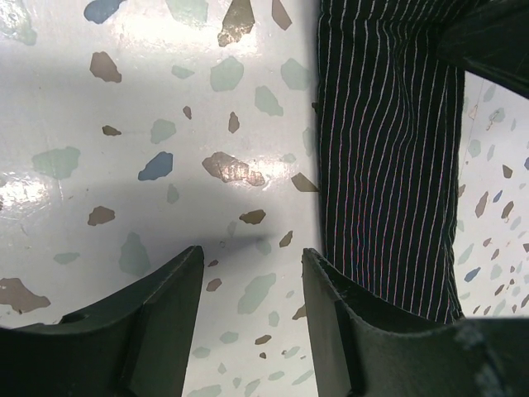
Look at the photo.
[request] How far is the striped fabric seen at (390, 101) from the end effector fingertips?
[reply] 10.5 centimetres
